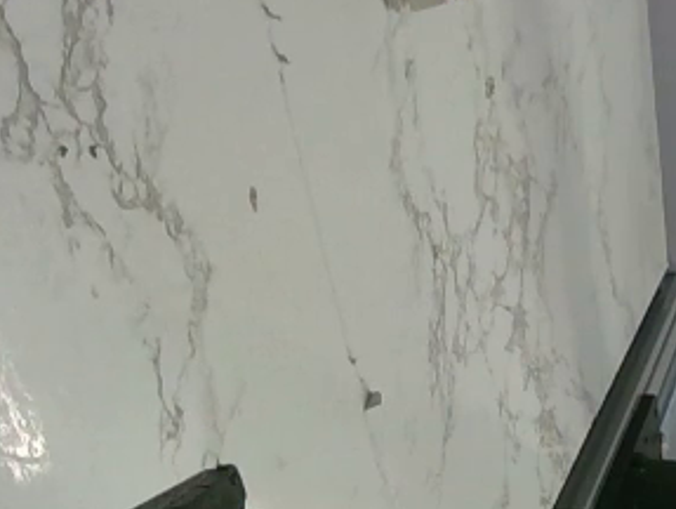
pixel [601, 22] depth value	60 cm.
camera-nearest of pixel [272, 177] and pixel [380, 498]	Pixel [272, 177].
lens-to-pixel [326, 199] distance	30 cm.
sensor-to-pixel [295, 272] distance	28 cm.
more remote of pixel [613, 373] and pixel [201, 27]	Pixel [613, 373].
